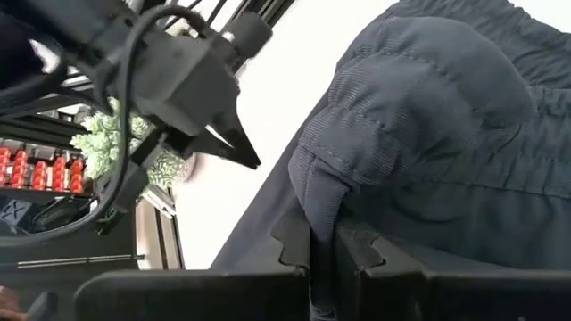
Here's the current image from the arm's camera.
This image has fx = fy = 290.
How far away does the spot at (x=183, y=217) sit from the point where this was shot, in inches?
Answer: 17.6 inches
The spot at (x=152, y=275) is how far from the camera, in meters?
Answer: 0.035 meters
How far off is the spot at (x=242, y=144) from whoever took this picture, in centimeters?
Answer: 26.3 centimeters
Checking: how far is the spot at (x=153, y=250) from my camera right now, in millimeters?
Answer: 483 millimeters
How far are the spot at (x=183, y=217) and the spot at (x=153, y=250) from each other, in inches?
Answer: 3.8 inches
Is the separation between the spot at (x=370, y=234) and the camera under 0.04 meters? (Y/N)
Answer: N
